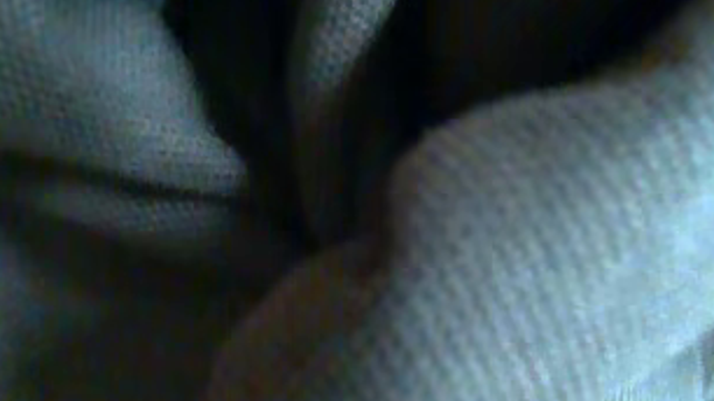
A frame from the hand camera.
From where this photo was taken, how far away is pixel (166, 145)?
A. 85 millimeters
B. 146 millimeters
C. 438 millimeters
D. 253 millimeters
A

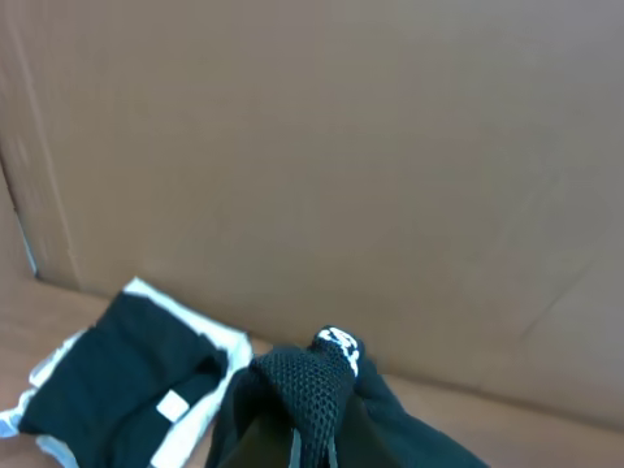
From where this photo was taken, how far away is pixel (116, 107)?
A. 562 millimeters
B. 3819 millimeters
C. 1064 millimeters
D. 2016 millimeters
A

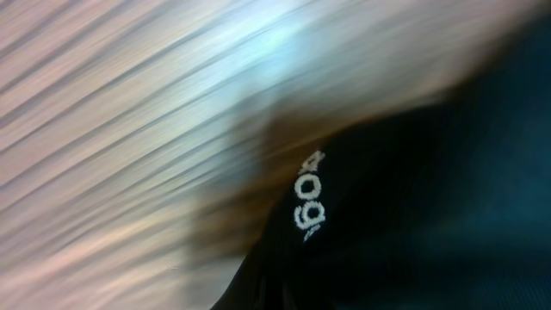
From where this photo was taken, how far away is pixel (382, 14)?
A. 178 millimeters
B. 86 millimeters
B

